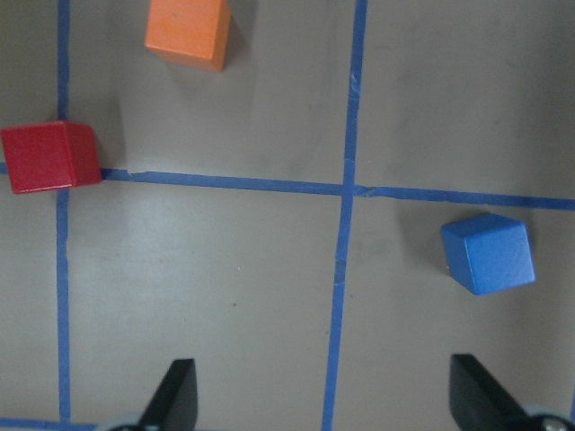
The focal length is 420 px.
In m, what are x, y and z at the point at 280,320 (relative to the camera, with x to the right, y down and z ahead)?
(-0.008, 0.095, 0.379)

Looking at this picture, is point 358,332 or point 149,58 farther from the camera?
point 358,332

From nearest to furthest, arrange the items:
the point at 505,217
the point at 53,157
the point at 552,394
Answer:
the point at 53,157 → the point at 505,217 → the point at 552,394

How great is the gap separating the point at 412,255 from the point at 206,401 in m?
0.234

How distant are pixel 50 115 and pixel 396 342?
0.362m

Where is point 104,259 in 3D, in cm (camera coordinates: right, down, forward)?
(-16.3, 3.8, 36.9)

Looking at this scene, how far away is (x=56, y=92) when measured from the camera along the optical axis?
0.348m

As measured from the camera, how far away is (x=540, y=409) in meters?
0.396

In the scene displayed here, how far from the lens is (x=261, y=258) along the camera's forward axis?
371 mm

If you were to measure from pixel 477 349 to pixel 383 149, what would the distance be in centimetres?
20.6

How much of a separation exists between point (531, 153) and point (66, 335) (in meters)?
0.442

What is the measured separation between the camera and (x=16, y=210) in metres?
0.362

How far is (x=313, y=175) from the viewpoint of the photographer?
1.184 feet

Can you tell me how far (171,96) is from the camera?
1.146ft

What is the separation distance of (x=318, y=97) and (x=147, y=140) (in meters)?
0.149

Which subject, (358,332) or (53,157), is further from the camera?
(358,332)

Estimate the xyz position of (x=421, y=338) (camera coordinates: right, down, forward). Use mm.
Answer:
(122, 114, 384)

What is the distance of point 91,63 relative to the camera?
0.344 metres

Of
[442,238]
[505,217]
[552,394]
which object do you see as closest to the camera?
[505,217]

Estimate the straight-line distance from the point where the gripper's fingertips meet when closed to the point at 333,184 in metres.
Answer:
0.221

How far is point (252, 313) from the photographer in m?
0.378

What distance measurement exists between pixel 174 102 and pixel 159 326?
0.198 meters

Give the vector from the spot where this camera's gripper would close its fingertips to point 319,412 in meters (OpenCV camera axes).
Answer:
(0.016, 0.128, 0.233)

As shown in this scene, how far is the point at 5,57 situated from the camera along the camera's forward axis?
1.124ft

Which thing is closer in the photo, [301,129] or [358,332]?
[301,129]

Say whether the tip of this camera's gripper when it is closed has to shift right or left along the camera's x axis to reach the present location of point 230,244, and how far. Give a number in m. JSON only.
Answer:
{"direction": "left", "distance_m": 0.064}

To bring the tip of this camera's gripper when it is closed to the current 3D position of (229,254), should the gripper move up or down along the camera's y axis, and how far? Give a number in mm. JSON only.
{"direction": "up", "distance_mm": 23}
